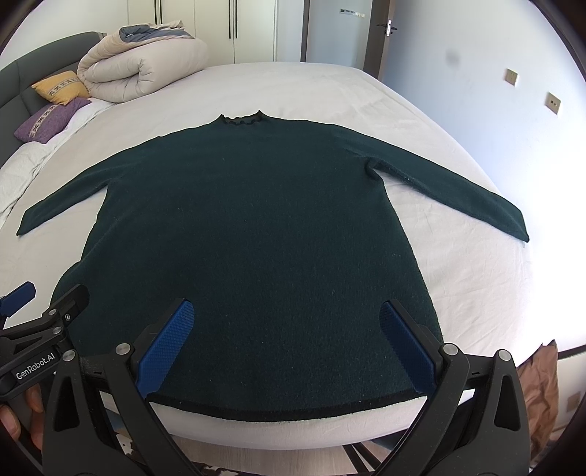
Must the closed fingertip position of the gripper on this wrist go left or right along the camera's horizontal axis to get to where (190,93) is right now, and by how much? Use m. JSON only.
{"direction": "left", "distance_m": 0.465}

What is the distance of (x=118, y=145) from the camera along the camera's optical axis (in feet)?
1.831

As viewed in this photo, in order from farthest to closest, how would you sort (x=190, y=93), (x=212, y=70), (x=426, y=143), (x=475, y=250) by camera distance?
(x=212, y=70), (x=190, y=93), (x=426, y=143), (x=475, y=250)

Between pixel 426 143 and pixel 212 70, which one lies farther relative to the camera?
pixel 212 70

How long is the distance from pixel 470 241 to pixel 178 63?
1.598 m

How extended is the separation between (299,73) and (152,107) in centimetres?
85.6

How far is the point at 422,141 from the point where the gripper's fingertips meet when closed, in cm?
71.3

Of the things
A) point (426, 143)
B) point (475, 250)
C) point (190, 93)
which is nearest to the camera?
point (475, 250)

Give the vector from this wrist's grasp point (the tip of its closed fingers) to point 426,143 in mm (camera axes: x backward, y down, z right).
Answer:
(-445, -345, 437)

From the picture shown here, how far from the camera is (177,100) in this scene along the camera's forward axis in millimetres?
780

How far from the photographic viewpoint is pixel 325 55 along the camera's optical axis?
103.15 inches

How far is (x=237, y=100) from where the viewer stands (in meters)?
0.737

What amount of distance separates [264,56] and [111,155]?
2076 mm

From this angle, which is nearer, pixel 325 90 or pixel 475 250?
pixel 475 250

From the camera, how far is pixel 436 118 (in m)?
1.183

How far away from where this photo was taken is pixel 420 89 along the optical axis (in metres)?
1.245

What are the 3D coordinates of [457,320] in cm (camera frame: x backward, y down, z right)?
(-21.4, 10.0, 21.1)

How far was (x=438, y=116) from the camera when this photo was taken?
1.153m

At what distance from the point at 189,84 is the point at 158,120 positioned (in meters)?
0.536

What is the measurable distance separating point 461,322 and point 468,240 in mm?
161

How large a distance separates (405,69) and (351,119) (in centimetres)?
149.1

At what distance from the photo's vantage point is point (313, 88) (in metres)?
0.866

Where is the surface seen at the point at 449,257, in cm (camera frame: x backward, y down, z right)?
(-27.5, 2.4, 23.8)

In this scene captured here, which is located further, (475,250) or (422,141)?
(422,141)

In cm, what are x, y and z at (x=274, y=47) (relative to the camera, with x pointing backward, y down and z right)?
(-172.3, -200.5, -15.0)

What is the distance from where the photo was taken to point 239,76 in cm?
102.4
